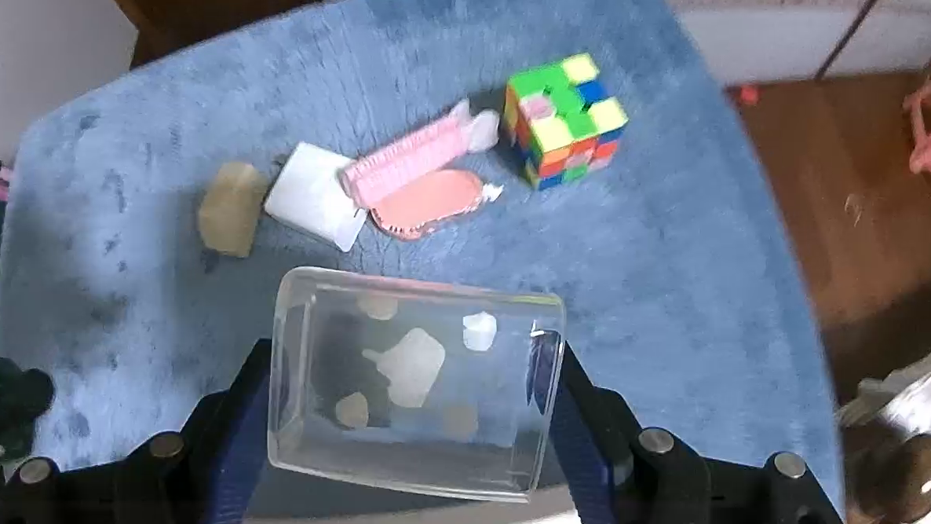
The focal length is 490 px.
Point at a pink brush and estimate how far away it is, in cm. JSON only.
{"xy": [434, 199], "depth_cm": 29.5}
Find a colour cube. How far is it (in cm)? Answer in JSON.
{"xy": [563, 119], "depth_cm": 26.0}
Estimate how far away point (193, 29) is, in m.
1.380
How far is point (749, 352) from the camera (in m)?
0.243
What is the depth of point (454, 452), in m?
0.102
